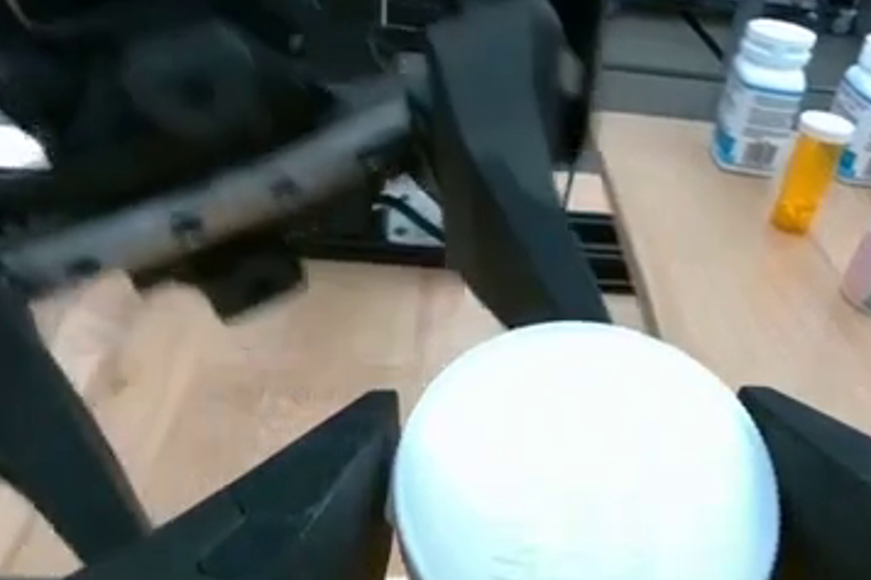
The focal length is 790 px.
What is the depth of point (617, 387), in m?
0.100
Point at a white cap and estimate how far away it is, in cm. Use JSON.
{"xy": [585, 488], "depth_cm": 9.1}
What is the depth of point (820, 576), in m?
0.084
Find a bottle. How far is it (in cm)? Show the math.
Pixel: (823, 128)
Endpoints: (789, 232), (830, 114)
Size in pixels = √((830 − 789)² + (232 − 114)²) = 125 px
Physical size ≈ 6.4 cm
Distance from the camera = focal length × physical size / size in pixels = 790 × 6.4 / 125 = 40.4 cm
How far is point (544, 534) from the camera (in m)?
0.088
